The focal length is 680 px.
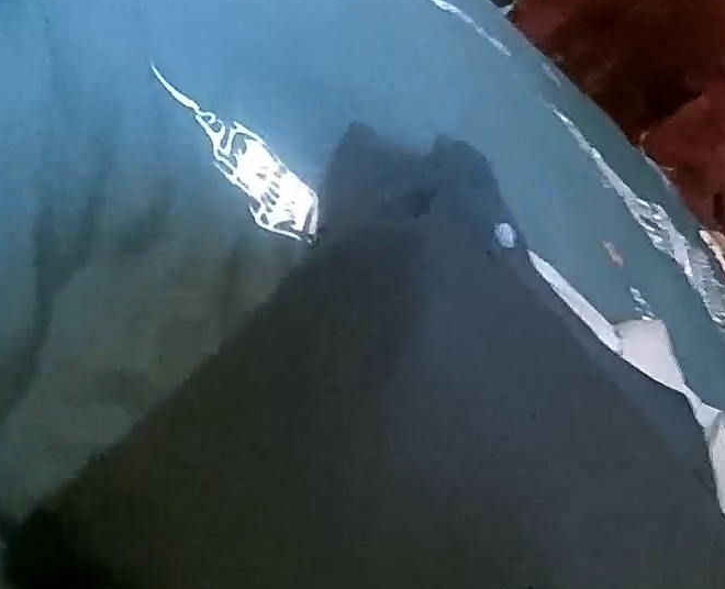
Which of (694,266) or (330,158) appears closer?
(330,158)

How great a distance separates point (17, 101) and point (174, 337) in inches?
2.90

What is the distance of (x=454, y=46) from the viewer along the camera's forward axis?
513 millimetres

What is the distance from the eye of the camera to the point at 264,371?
0.477 feet

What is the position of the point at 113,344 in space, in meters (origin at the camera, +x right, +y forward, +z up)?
(-0.051, 0.133, -0.009)

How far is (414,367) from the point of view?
0.18 m

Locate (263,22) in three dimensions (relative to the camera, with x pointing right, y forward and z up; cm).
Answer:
(-4.0, 27.2, 11.8)

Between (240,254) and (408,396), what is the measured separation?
5.8 cm

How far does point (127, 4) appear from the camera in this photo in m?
0.21

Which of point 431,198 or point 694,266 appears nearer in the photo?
point 431,198

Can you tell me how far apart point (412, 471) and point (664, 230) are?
0.73m

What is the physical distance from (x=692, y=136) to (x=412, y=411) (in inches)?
52.87

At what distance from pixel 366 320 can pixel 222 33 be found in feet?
0.44

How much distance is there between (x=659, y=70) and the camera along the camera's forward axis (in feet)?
4.14

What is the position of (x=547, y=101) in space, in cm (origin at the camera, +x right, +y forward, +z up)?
(19.3, 68.2, 21.0)

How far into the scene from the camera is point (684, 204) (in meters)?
1.24

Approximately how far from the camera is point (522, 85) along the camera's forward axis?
2.056 feet

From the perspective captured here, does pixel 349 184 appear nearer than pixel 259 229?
No

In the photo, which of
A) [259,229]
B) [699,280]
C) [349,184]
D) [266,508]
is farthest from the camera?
[699,280]

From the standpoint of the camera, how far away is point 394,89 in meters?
0.33

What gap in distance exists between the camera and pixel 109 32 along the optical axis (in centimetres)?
19.2

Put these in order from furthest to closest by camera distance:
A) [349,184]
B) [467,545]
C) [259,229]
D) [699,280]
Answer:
[699,280]
[349,184]
[259,229]
[467,545]

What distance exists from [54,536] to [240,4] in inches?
9.31
